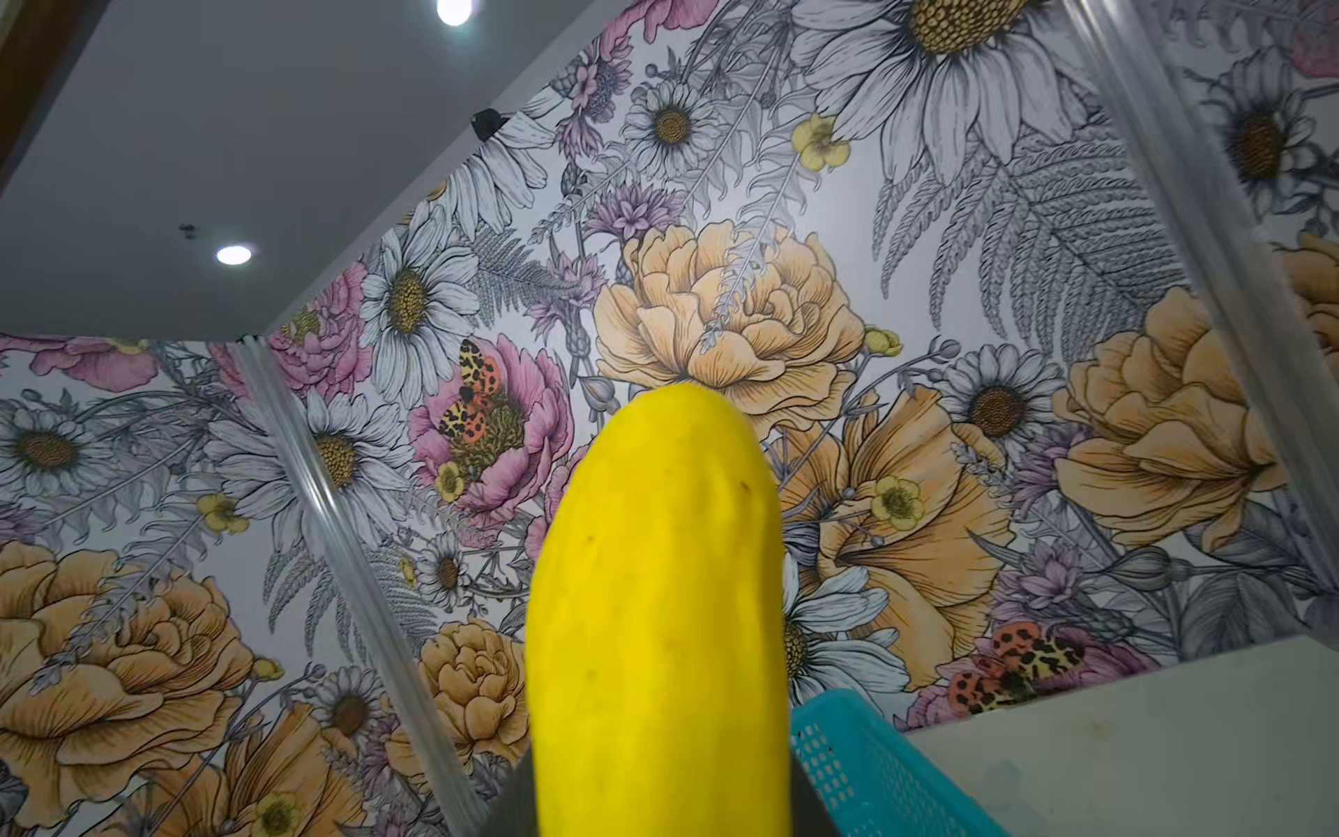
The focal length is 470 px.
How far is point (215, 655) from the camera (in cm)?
64.9
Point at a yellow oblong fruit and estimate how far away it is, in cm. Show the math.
Position in the image: (699, 498)
Opposite edges: (528, 617), (780, 608)
Size in the image = √((780 - 528)² + (617 - 608)²) = 252 px
Physical size ≈ 4.6 cm
Depth = focal length · physical size / size in the image = 470 · 4.6 / 252 = 8.6 cm
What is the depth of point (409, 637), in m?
0.856
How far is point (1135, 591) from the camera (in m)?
0.514
